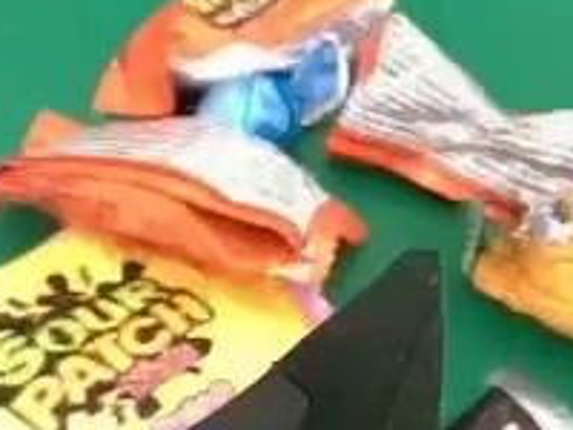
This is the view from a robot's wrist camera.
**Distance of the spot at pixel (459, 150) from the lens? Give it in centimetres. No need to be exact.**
approximately 20 centimetres

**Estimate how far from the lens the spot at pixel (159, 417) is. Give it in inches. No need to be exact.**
approximately 7 inches

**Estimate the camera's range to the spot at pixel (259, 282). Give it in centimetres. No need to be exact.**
approximately 19 centimetres

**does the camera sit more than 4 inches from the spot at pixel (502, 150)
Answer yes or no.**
yes

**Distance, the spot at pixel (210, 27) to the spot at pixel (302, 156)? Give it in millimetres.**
approximately 36 millimetres

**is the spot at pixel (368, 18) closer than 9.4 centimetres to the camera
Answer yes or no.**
no

